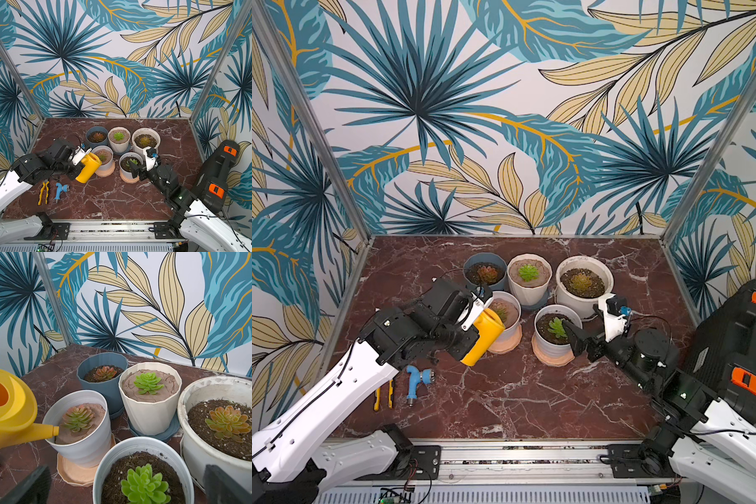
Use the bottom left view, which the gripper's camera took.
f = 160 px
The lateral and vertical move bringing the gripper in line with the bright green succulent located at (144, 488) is 0.023 m to the right and 0.119 m down.
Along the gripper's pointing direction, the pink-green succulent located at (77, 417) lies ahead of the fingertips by 0.197 m.
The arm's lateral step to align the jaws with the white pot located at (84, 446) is 0.076 m to the left.
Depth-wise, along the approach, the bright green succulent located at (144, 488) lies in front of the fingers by 0.066 m.
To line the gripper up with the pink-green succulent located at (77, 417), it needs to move 0.099 m to the left.
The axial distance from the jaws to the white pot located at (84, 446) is 0.147 m.
